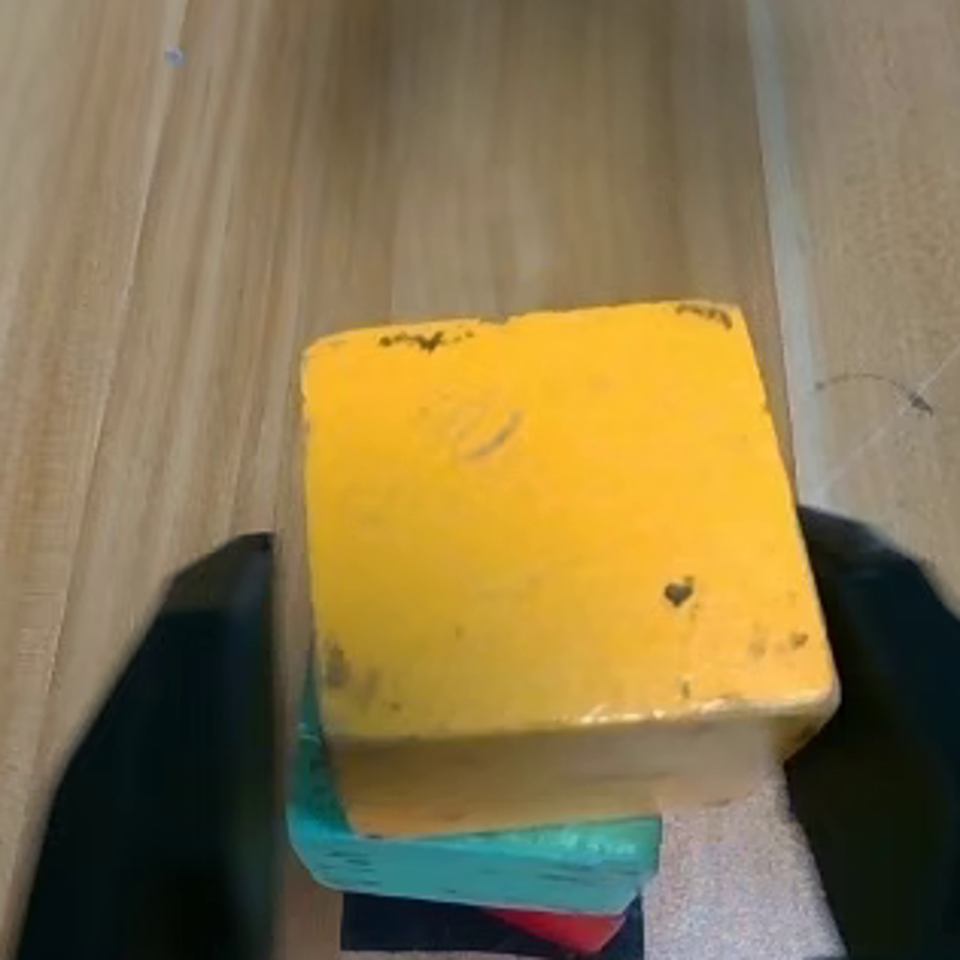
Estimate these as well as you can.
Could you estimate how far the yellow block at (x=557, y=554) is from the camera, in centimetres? 10.1 centimetres.
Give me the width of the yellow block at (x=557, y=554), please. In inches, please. 1.6 inches.
